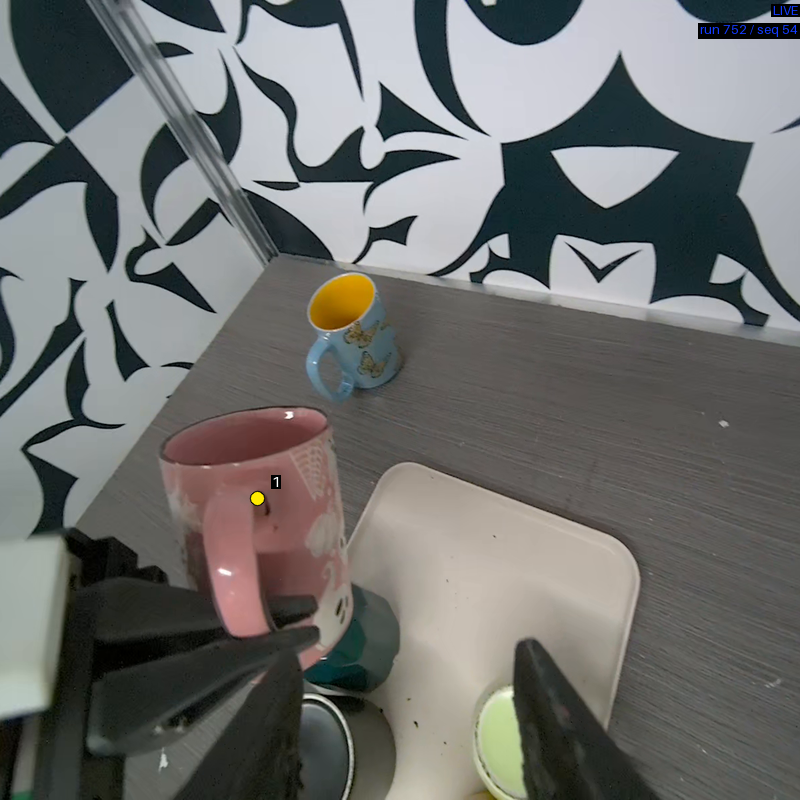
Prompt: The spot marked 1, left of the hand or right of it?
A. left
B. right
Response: A

